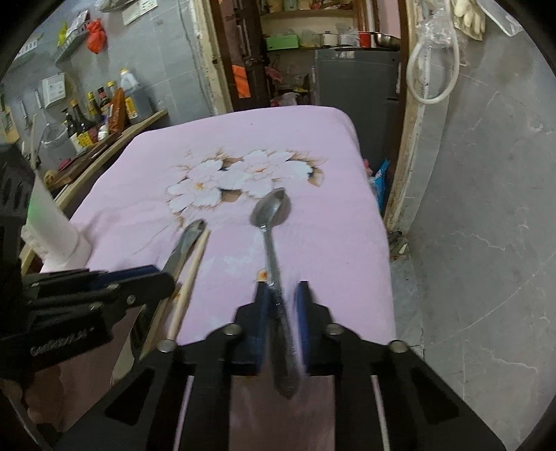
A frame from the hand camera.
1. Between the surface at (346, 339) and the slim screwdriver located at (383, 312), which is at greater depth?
not in the image
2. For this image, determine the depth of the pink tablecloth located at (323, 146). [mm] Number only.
247
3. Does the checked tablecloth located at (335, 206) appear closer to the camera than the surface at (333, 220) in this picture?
not in view
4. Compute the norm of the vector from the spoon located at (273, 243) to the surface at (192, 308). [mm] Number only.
74
